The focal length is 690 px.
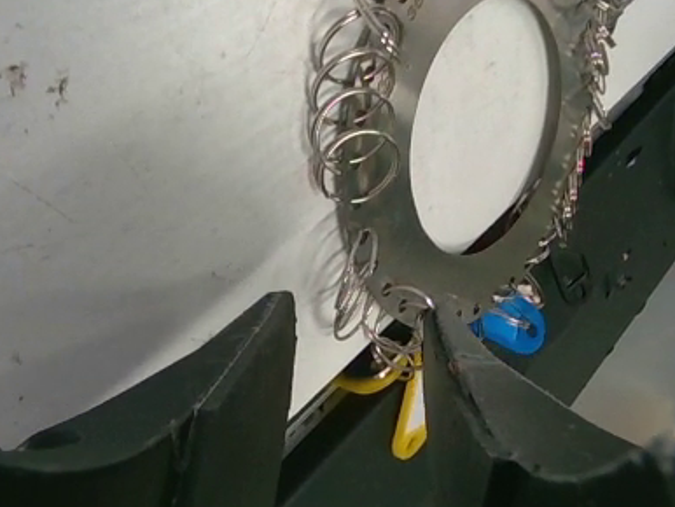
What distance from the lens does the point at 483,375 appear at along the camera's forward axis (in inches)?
3.86

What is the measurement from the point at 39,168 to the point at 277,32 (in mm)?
59

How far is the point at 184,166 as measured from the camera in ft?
0.48

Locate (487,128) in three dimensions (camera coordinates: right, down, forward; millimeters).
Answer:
(51, -42, 230)

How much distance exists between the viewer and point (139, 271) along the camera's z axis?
148 millimetres

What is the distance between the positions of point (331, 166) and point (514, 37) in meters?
0.09

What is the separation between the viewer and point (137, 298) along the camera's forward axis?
0.490ft

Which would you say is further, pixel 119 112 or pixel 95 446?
pixel 119 112

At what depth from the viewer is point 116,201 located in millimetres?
139

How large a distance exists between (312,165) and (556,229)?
0.14 metres

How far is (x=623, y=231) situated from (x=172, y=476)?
336 millimetres

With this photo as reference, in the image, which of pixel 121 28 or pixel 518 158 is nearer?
pixel 121 28

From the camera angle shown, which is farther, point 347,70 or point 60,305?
point 347,70

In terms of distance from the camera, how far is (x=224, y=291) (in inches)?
6.58

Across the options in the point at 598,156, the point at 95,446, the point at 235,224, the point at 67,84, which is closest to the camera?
the point at 95,446

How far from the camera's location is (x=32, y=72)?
0.392ft

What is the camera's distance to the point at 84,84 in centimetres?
12.7

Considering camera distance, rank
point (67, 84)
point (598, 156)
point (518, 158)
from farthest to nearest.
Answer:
point (598, 156)
point (518, 158)
point (67, 84)

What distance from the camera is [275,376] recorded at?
0.12 metres

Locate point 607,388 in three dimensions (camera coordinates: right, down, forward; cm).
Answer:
(16.7, 8.4, 41.6)

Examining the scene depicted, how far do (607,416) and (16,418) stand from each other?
38.6cm

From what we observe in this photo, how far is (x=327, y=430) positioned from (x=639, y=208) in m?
0.23

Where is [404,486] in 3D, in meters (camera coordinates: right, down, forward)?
(0.026, 0.089, 0.263)
